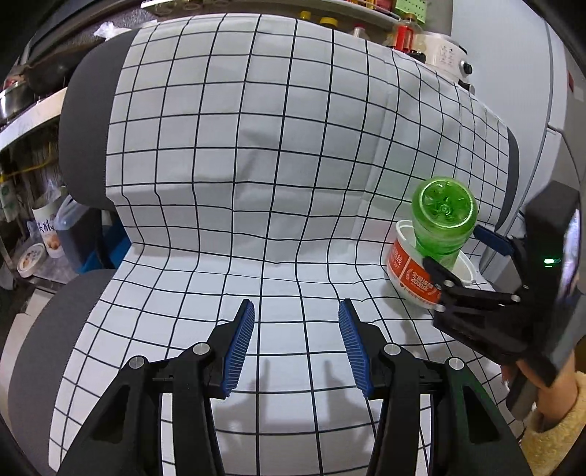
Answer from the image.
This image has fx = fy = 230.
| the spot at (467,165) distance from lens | 281 mm. |
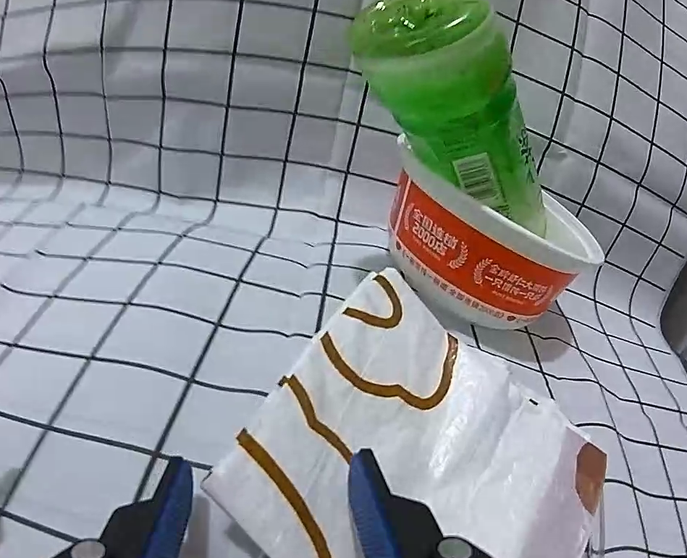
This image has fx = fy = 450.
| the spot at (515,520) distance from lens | 137 mm. |
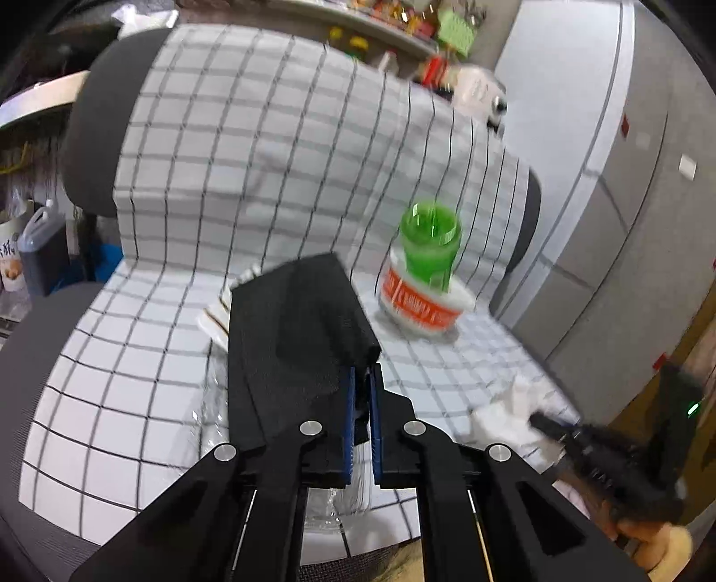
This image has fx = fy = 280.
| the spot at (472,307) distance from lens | 365 mm. |
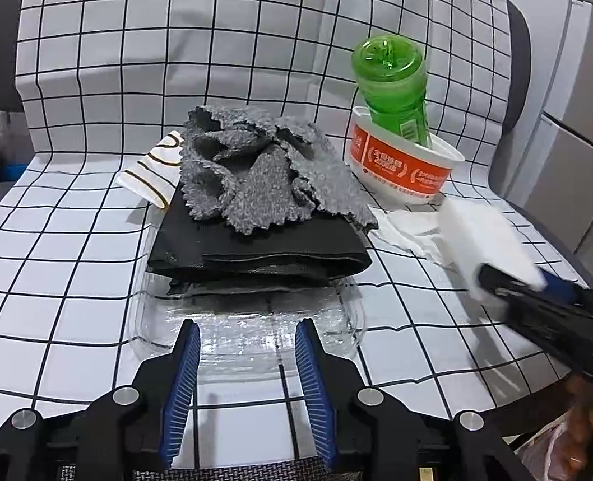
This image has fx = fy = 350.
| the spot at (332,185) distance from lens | 245 mm. |
